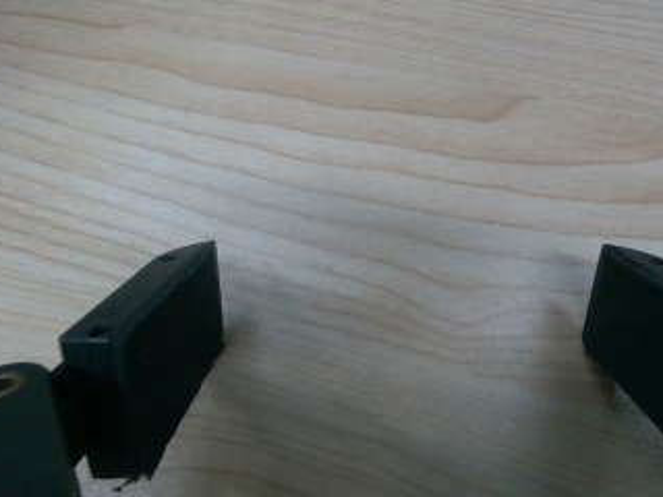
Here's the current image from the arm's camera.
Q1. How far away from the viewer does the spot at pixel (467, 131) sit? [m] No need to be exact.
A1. Roughly 0.13 meters.

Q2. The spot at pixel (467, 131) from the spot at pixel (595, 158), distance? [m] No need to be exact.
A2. Best guess: 0.04 meters.

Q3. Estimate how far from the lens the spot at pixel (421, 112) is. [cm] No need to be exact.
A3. Looks like 13 centimeters.

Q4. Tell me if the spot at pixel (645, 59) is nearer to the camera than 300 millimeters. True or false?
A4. true

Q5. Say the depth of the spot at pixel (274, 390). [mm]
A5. Close to 96 millimeters.

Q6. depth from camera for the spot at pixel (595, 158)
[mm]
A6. 120 millimeters or so.

